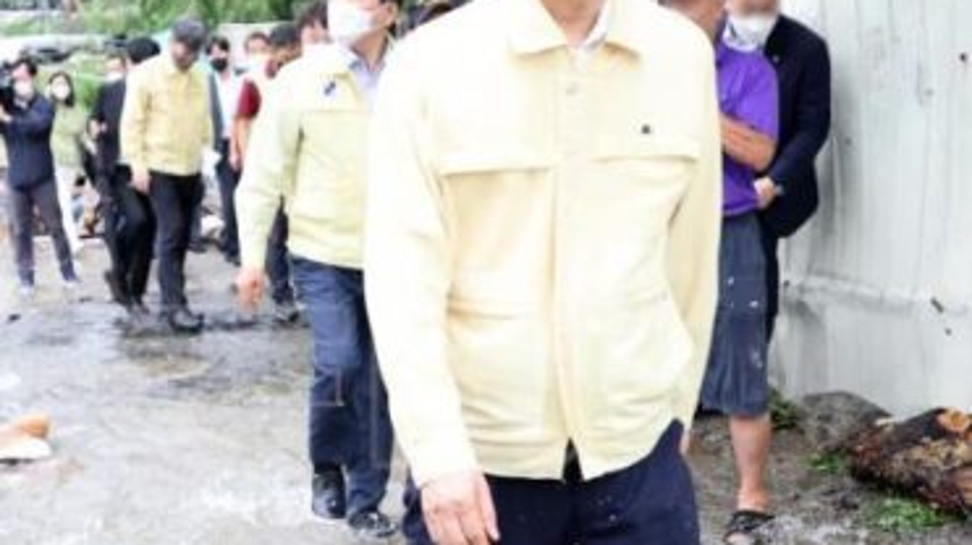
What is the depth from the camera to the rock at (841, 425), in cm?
650.8
